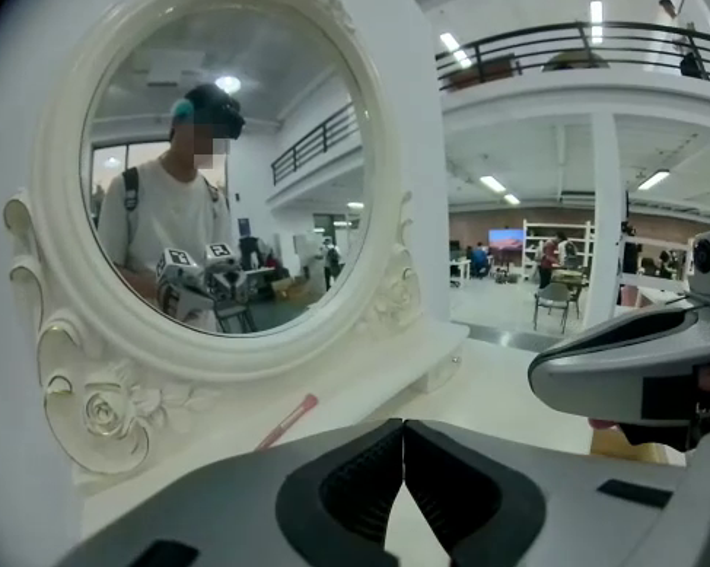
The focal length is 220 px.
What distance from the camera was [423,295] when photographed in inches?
23.47

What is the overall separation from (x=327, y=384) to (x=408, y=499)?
0.682 ft

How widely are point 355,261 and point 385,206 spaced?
0.424 feet

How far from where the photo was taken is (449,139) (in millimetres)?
2511

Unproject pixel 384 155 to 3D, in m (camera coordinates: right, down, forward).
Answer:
(0.051, -0.263, 0.423)

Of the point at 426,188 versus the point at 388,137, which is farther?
the point at 426,188

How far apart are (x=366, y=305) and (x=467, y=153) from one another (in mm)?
3712

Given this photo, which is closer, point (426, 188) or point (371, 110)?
point (371, 110)

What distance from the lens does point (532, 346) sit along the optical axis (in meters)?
1.942

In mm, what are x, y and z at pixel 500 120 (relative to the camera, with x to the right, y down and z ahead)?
(1441, -1828, 1789)

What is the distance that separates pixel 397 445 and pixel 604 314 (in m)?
2.704

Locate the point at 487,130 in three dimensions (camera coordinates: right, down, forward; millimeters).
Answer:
(1498, -1938, 2137)

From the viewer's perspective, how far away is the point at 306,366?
13.16 inches

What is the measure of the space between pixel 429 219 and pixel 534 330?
117.03 inches

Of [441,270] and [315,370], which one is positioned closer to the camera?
[315,370]

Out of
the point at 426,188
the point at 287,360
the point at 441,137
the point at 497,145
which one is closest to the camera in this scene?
the point at 287,360

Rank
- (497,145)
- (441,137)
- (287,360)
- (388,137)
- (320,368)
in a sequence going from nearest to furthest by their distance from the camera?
(287,360)
(320,368)
(388,137)
(441,137)
(497,145)

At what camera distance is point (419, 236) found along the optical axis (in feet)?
1.855

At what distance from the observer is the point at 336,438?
7.8 cm

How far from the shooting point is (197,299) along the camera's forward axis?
27.3 centimetres

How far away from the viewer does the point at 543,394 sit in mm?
72

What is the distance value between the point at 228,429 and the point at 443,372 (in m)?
0.395

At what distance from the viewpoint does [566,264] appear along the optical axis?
286.3cm
